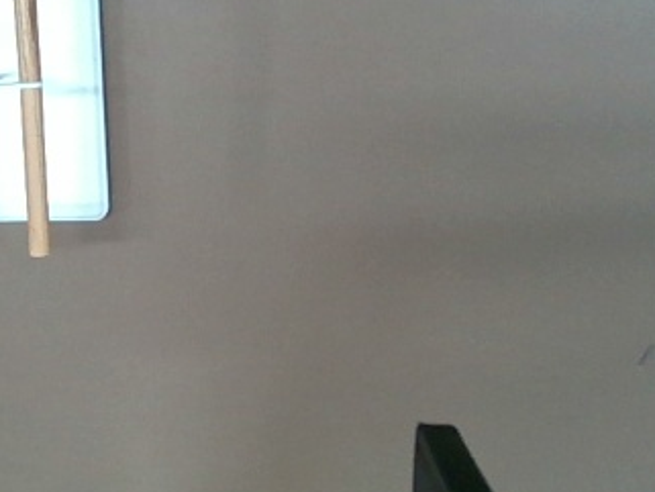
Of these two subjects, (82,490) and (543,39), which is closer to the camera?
(543,39)

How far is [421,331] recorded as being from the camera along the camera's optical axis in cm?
68.6

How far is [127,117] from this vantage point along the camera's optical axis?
616mm

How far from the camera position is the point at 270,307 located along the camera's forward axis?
66.9 cm

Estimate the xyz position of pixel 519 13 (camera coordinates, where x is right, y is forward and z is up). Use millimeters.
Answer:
(148, 621, 181)

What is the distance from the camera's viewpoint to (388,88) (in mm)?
628

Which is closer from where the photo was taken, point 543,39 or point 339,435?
point 543,39

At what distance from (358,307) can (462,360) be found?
0.329ft

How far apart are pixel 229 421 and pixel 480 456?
0.219 m

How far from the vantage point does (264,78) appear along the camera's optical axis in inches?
24.30

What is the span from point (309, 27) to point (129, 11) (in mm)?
142

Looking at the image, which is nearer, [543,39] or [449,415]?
[543,39]

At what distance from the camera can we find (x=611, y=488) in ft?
2.426

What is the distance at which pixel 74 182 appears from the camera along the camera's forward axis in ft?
2.042

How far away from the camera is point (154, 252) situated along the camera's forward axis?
25.51 inches

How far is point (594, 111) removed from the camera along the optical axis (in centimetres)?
64.7

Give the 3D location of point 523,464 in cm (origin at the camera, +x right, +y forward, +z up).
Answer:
(16.6, 72.6, -18.6)

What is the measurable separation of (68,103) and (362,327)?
0.305 m

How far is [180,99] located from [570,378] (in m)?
0.402

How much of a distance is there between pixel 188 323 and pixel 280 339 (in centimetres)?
7.9

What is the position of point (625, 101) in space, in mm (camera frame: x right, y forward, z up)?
(233, 646, 116)
